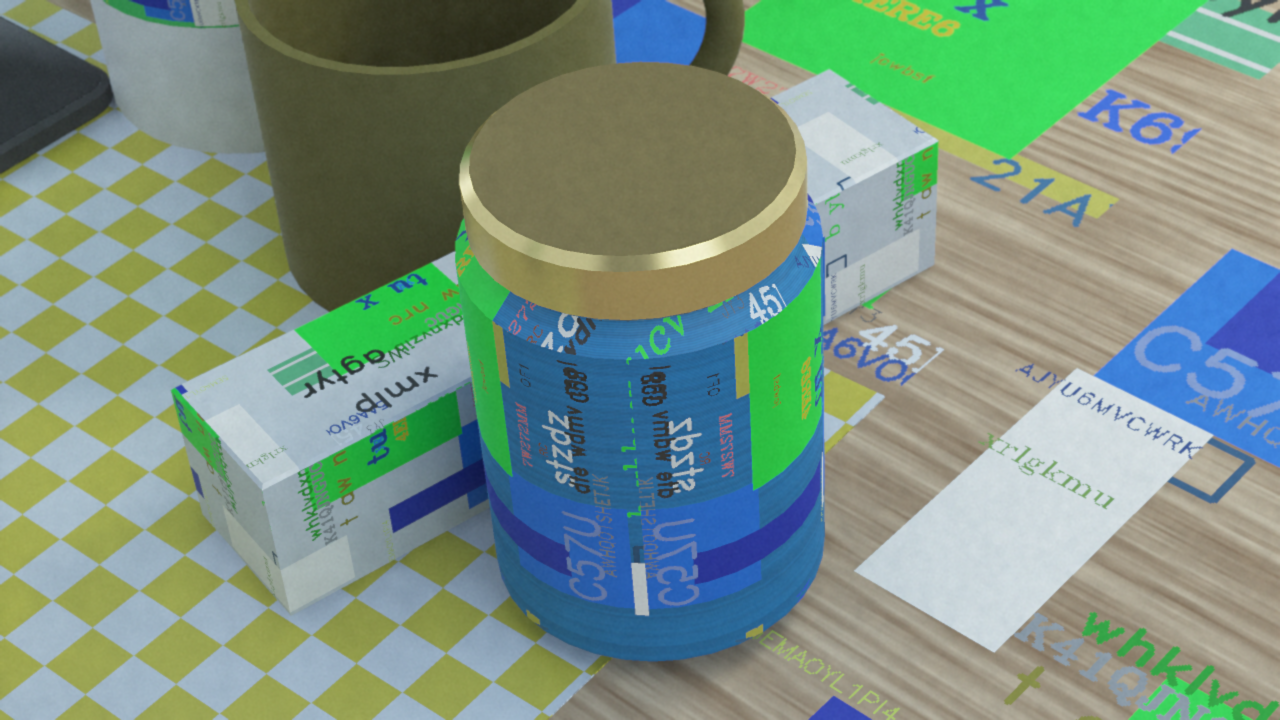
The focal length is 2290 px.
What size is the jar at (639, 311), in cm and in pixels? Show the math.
Real size ≈ 12.0 cm
Opposite edges: (636, 62), (644, 660)
Size in pixels = √((644 - 636)² + (660 - 62)²) = 598 px
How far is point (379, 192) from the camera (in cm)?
52.7
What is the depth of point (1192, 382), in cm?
52.8
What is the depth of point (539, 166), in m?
0.423
